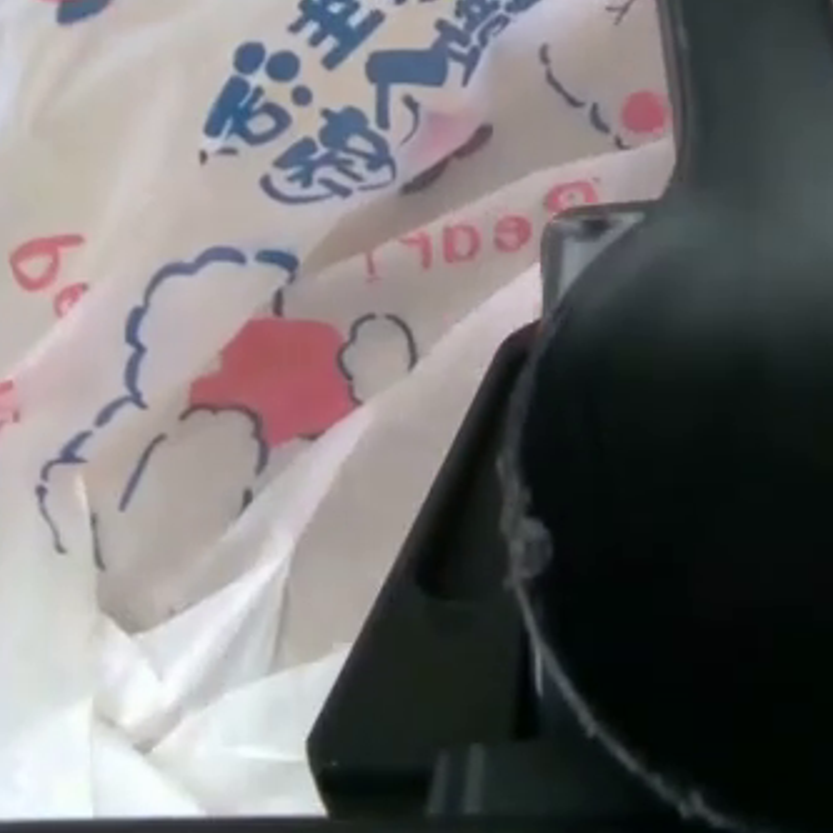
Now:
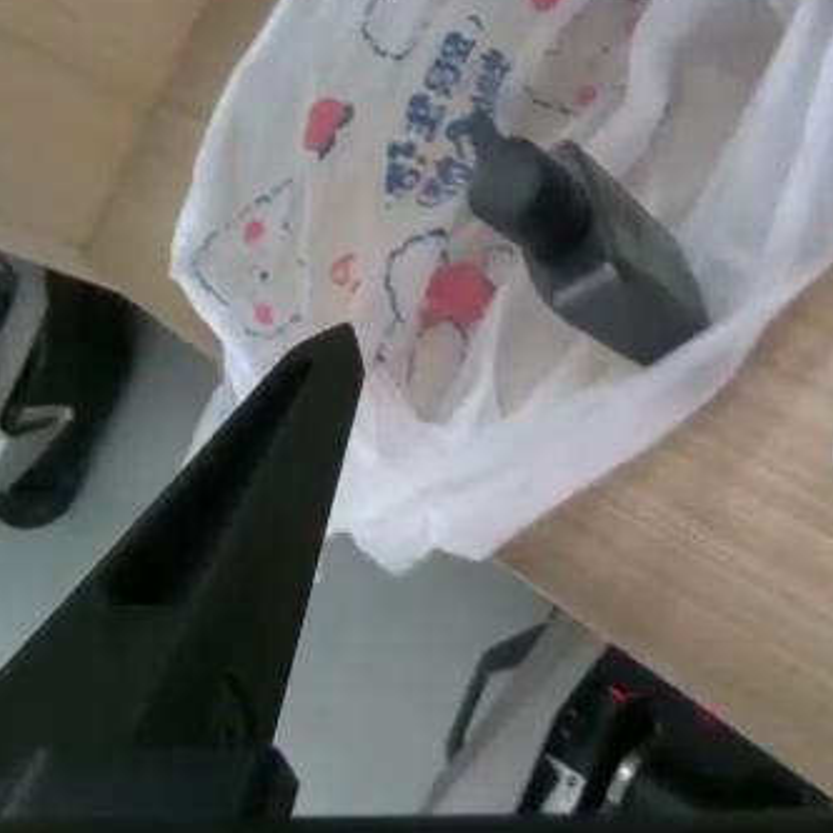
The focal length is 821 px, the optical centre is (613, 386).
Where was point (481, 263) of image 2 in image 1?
[344, 341]
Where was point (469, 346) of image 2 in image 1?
[264, 484]
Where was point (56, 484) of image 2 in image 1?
out of view
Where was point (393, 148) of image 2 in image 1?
[252, 54]
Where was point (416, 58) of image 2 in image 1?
out of view
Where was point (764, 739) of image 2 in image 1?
out of view
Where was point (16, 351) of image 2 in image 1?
out of view
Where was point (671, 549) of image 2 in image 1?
out of view
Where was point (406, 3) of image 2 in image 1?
out of view
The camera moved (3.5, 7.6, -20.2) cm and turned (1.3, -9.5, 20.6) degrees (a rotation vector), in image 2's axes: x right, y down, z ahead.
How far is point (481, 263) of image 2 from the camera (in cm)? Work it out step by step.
Same point in image 1: (344, 341)
Lens distortion: small
With the camera's turn undone = (344, 341) rotated by (-1.3, 9.5, -20.6) degrees = (490, 431)
Parallax in y = 431 - 263 = 168 px
Pixels from centre = 431 - 386 = 45 px
Depth = (focal length * move down - pixels from centre * move ahead) / parallax = (821 * 7.6 - 45 * (-20.2)) / 168 = (6239.6 - (-909)) / 168 = 7148.6 / 168 = 42.6 cm
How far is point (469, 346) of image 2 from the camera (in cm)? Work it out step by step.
Same point in image 1: (264, 484)
Lens distortion: small
With the camera's turn undone = (264, 484) rotated by (-1.3, 9.5, -20.6) degrees = (468, 585)
Parallax in y = 585 - 346 = 239 px
Pixels from centre = 585 - 386 = 199 px
Depth = (focal length * move down - pixels from centre * move ahead) / parallax = (821 * 7.6 - 199 * (-20.2)) / 239 = (6239.6 - (-4019.8)) / 239 = 10259.4 / 239 = 42.9 cm
